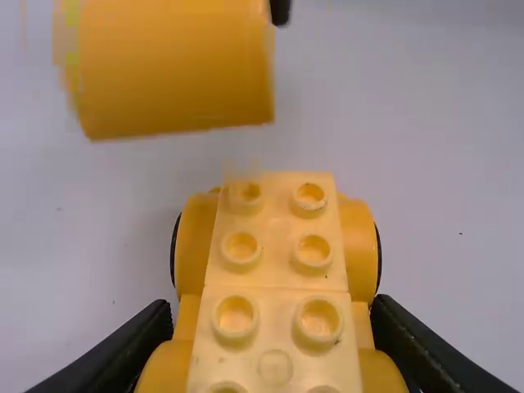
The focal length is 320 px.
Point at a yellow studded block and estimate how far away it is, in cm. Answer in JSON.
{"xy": [277, 340], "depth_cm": 6.2}
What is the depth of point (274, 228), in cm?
8.0
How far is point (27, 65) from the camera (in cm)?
21.1
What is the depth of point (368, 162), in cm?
15.6
